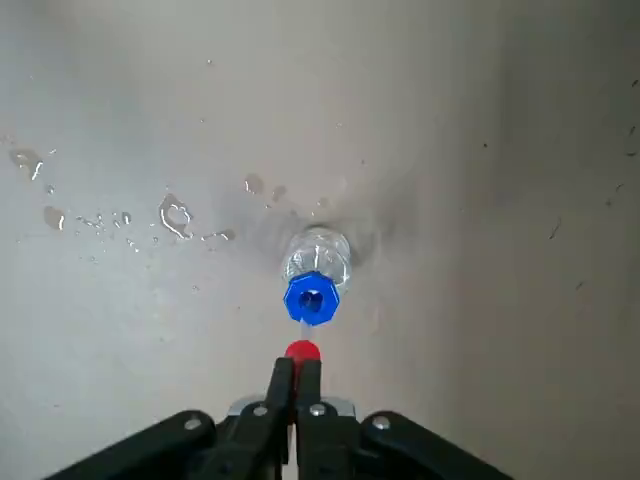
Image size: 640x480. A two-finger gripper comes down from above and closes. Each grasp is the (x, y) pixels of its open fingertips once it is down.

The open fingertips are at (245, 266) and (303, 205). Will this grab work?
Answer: No

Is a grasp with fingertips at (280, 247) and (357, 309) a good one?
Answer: Yes

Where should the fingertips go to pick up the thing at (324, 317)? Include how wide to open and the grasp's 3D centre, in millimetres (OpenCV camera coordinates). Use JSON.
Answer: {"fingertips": [[275, 270], [357, 286]], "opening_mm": 60, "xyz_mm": [-3, 26, 278]}

